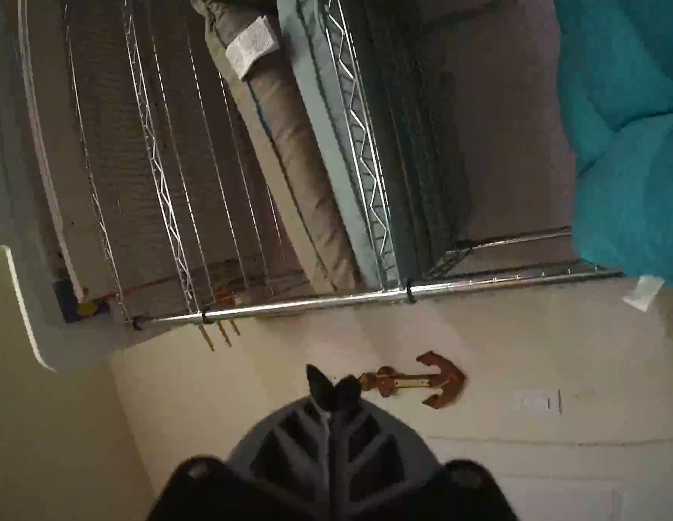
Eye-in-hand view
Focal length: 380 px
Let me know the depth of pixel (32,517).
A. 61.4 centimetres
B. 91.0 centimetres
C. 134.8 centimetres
C
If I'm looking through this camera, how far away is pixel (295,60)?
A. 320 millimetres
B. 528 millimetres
B
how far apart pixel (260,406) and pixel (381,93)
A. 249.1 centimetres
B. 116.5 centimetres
B
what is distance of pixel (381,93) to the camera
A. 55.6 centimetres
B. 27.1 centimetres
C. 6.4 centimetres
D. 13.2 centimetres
A
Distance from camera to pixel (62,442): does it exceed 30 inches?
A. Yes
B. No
A
